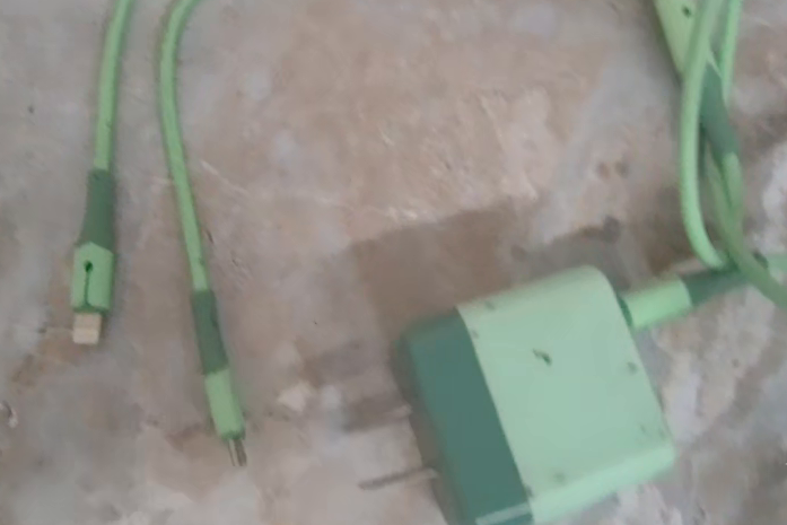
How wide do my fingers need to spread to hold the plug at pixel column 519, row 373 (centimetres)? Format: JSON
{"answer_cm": 4.6}

